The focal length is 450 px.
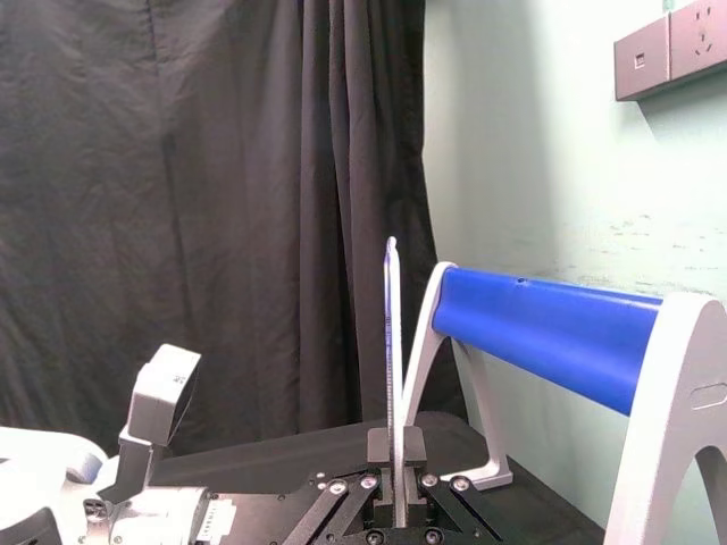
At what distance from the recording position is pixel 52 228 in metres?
1.157

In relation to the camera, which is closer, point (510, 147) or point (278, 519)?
point (278, 519)

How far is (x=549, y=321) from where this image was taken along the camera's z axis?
1.059 ft

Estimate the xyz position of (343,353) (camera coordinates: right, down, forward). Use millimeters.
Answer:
(-56, 170, 1026)

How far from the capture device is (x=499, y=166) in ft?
3.273

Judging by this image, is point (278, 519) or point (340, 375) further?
point (340, 375)

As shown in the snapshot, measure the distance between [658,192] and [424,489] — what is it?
2.199 feet

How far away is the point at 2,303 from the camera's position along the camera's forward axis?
46.27 inches

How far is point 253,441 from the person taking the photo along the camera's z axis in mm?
1182

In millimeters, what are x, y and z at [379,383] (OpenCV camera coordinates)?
(24, 213, 918)

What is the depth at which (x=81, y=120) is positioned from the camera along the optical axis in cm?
112.7

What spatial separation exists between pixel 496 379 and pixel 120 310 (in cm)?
98.8

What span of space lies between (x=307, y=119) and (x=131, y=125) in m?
0.481

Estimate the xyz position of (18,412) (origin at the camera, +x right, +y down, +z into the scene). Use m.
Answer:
(-0.944, 0.360, 1.197)

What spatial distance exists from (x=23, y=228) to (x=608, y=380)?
54.64 inches

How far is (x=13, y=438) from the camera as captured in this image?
339 millimetres

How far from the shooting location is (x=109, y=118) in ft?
3.691

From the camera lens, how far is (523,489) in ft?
1.720

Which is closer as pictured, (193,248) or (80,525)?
(80,525)

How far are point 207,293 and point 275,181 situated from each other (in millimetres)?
345

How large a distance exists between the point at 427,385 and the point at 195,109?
0.900 m

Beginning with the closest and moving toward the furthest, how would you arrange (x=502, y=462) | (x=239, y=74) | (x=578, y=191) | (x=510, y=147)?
(x=502, y=462)
(x=578, y=191)
(x=510, y=147)
(x=239, y=74)

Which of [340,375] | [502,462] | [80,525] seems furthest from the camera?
[340,375]
